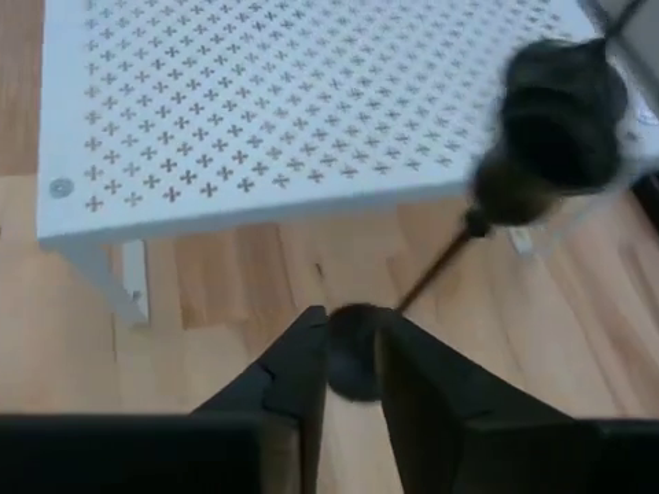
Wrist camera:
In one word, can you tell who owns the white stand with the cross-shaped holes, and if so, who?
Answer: Unknown
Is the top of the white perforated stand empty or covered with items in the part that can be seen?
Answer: The visible part of its top is mostly empty.
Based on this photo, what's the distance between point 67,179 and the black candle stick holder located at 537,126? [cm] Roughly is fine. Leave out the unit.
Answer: 18
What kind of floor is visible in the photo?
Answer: The floor is light brown wood.
